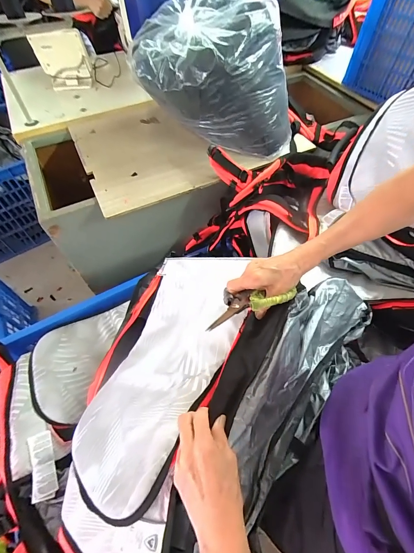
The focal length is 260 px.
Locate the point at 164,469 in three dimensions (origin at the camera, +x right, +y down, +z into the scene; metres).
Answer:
(-0.053, 0.242, 0.330)

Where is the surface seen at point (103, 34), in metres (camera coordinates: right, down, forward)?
(-0.450, -1.053, 1.145)

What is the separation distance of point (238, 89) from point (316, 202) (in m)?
0.398

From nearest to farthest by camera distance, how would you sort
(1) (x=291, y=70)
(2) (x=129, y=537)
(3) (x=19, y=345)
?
(2) (x=129, y=537) < (3) (x=19, y=345) < (1) (x=291, y=70)

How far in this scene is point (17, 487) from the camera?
531 millimetres

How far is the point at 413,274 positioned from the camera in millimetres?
626

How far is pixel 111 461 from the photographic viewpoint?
0.394m

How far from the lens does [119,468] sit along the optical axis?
14.66 inches

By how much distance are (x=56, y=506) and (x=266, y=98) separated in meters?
1.057

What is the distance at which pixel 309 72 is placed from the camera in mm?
1121

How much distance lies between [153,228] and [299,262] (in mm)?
659

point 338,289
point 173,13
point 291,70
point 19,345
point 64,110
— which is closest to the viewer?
point 338,289

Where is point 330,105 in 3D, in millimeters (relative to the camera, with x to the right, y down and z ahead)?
(512, -707, 1091)

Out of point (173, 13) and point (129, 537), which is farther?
point (173, 13)

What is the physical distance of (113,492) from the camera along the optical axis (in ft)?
1.144

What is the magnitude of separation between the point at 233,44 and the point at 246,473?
0.846 metres

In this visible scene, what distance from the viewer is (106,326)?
80.9cm

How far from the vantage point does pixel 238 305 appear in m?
0.355

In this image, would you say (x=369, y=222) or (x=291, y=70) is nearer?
(x=369, y=222)

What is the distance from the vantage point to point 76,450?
46.2 cm

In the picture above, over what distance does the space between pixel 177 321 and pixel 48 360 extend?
440 mm

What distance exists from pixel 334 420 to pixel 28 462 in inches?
24.57

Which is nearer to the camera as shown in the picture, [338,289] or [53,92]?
[338,289]
